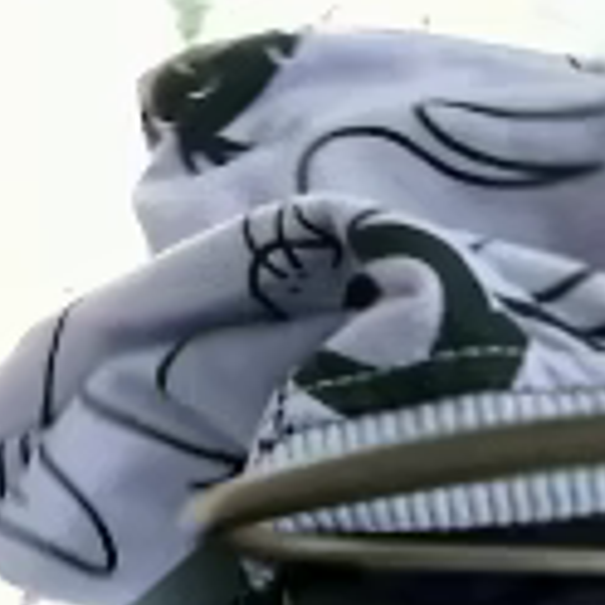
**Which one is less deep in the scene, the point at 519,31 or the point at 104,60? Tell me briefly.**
The point at 104,60 is nearer the lens.

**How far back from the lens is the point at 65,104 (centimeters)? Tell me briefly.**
Maybe 29.6 cm.

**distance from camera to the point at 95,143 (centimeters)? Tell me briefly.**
It's roughly 29.9 cm from the lens.

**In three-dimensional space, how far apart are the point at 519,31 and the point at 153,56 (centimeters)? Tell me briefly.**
12.1 cm

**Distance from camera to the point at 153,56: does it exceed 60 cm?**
no

